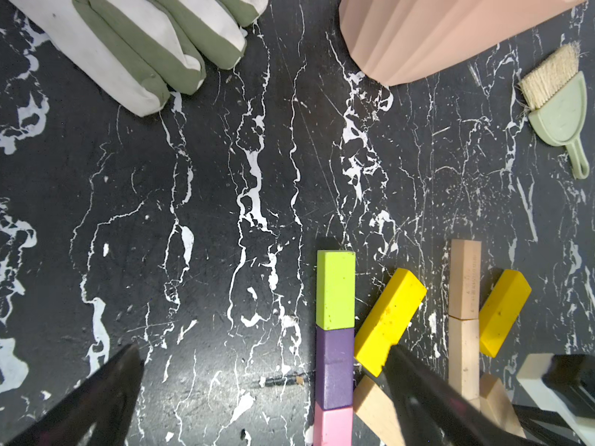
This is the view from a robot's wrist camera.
### Tell me the distance from the viewpoint to the work gloves at (134, 50).
16.2 centimetres

### Less than 24 centimetres from the camera: is that where point (112, 170) is?
yes

### Can you tell how far point (25, 235) is from the camera?
14.1 centimetres

### Which is nearest the camera out of point (502, 182) and point (140, 334)?
point (140, 334)

### Depth to point (180, 27), please.
17.2 centimetres

### In the actual world, the work gloves at (134, 50) is how far from point (58, 20)?
4.6 centimetres

### is the camera less than 20 centimetres away from point (439, 372)
no

